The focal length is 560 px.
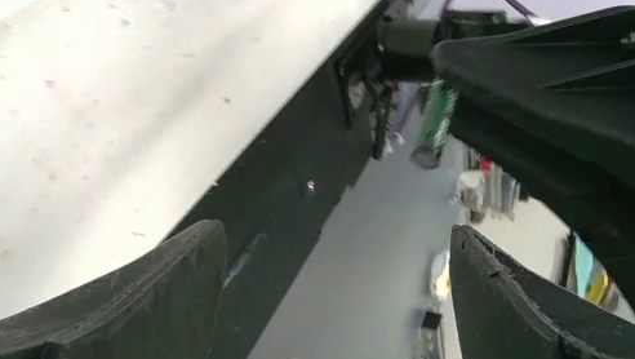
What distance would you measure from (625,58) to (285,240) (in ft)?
0.960

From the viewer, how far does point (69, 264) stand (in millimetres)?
261

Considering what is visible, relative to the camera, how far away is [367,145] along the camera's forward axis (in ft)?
1.839

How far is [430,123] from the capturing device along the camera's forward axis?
190 mm

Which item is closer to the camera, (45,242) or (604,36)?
(604,36)

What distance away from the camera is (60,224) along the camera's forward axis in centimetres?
25.5

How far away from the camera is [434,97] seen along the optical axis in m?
0.196

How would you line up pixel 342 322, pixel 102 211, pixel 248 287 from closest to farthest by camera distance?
1. pixel 102 211
2. pixel 248 287
3. pixel 342 322

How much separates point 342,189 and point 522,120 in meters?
0.343

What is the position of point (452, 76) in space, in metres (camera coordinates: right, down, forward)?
(0.046, -0.035, 0.187)

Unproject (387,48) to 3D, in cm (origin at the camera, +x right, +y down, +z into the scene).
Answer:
(6.7, -12.4, 52.3)

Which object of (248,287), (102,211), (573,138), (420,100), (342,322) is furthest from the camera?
(420,100)

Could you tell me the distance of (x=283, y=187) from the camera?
0.423 m

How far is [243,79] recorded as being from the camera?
1.192ft

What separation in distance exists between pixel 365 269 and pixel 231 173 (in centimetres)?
28.3

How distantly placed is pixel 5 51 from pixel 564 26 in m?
0.210

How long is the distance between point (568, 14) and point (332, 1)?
1.438ft

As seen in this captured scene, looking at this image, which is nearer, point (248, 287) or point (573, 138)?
point (573, 138)

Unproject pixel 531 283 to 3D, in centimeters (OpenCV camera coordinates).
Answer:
(3.8, 1.9, 9.8)

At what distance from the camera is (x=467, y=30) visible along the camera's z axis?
459mm

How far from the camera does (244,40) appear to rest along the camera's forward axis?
36.0 cm

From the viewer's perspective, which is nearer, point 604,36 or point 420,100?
point 604,36

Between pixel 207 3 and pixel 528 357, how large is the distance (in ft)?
0.955
